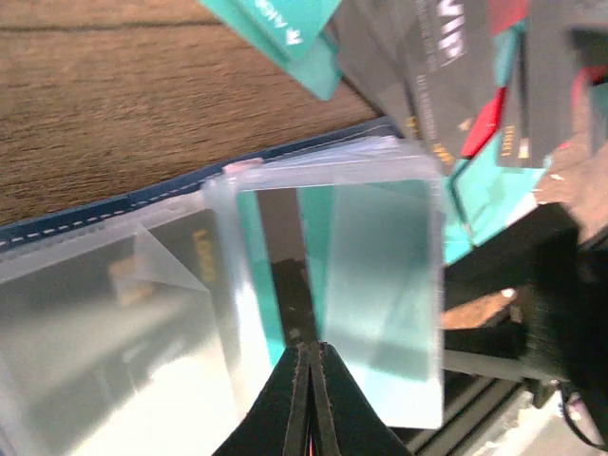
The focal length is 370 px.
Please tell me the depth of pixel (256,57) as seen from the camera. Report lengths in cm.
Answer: Pixel (256,57) sits about 11 centimetres away.
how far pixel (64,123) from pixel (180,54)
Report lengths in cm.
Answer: Roughly 3 centimetres in a straight line.
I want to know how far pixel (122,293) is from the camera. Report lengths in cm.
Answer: 9 centimetres from the camera.
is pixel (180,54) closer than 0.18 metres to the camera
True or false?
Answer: true
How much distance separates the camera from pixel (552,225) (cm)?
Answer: Roughly 11 centimetres.
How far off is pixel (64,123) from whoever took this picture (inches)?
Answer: Estimated at 3 inches.
